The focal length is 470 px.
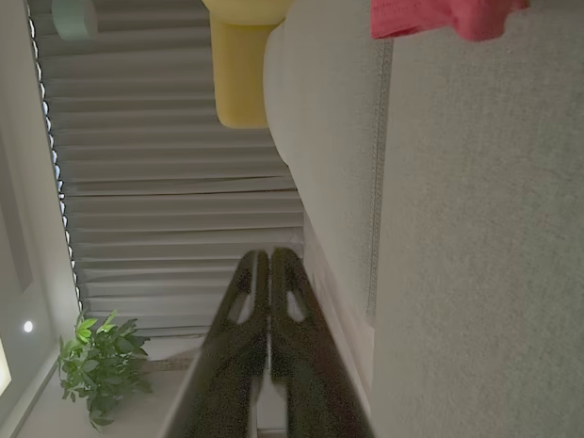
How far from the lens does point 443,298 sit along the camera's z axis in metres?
0.26

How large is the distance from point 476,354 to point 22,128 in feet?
13.00

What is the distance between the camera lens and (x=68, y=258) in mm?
3854

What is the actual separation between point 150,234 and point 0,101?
1.50m

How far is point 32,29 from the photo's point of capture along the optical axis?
3282 millimetres

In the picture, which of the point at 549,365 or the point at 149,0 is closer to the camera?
the point at 549,365

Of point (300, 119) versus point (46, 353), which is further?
point (46, 353)

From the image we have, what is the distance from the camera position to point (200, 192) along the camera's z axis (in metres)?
3.81

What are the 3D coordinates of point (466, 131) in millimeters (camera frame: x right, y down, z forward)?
(86, -43, 233)

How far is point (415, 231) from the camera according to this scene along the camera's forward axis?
306 millimetres

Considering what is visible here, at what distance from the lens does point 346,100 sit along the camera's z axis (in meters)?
0.62

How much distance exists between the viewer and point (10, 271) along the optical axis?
134.38 inches

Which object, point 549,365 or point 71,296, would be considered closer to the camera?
point 549,365

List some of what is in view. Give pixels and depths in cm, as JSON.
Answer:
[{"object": "potted plant", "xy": [99, 365], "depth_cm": 325.3}]

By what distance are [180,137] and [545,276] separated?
12.003 feet

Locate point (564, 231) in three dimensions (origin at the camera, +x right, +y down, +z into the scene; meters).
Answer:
(0.096, 0.004, 0.168)

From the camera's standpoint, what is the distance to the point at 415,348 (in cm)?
30.4

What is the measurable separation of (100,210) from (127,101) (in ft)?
3.08
